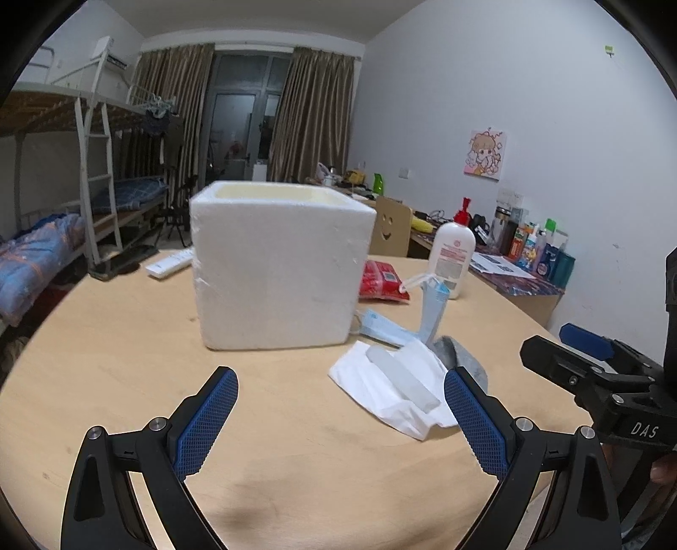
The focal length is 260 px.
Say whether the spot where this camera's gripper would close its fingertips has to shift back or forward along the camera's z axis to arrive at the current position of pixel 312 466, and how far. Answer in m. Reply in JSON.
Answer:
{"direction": "forward", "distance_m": 0.037}

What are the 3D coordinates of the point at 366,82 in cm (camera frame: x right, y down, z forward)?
(34.4, -283.3, 261.6)

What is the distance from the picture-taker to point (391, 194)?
2253 mm

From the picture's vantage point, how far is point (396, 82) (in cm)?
196.7

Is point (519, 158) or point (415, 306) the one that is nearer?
point (415, 306)

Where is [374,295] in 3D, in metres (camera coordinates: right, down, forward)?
(0.053, 0.001, 0.409)

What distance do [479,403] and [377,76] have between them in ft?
11.545

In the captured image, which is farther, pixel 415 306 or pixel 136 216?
pixel 136 216

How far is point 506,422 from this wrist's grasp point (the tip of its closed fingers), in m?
0.085

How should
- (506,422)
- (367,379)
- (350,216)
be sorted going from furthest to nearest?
(367,379) > (350,216) > (506,422)

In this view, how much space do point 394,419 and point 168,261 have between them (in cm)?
43.4

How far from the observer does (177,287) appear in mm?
355

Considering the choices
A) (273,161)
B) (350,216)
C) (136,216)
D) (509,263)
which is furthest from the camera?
(273,161)

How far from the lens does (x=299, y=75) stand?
2.595 metres

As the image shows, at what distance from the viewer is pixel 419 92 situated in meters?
1.667

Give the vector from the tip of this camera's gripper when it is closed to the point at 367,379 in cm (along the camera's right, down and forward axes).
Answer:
(2.7, 5.2, 12.5)

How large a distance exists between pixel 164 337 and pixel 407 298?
0.363 m

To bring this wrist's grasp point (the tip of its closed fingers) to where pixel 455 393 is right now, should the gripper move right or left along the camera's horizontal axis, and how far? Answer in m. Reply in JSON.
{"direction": "right", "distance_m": 0.048}

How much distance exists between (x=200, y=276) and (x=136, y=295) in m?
0.214

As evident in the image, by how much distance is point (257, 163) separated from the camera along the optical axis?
10.484ft

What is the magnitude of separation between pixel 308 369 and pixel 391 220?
954 mm

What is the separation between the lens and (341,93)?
286.3 cm

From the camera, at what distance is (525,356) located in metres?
0.114

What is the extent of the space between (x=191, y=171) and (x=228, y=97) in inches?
47.33

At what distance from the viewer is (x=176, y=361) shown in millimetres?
231

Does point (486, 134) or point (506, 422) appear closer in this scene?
point (506, 422)

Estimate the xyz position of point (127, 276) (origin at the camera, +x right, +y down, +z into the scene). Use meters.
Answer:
(-0.382, -0.033, 0.350)
